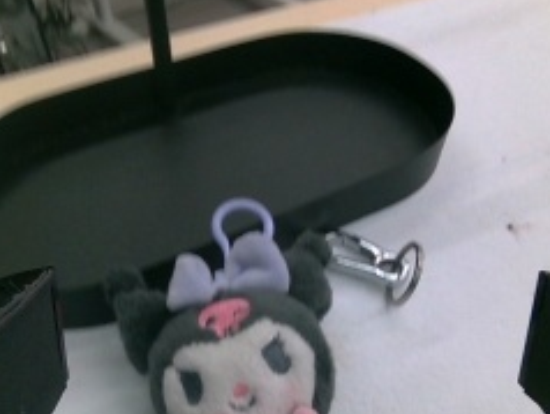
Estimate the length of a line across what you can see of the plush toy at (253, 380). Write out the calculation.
Physical span ≈ 5.9 cm
Opposite edges: (154, 400), (331, 365)
Span in the image = √((331 - 154)² + (400 - 365)²) = 180 px
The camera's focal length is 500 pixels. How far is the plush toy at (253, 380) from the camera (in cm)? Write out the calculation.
Distance from the camera = focal length × physical span / span in the image = 500 × 5.9 / 180 = 16.4 cm
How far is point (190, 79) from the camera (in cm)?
33.5
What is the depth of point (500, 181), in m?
0.286
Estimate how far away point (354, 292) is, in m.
0.238
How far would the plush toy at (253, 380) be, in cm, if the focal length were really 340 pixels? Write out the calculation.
Distance from the camera = focal length × physical span / span in the image = 340 × 5.9 / 180 = 11.1 cm
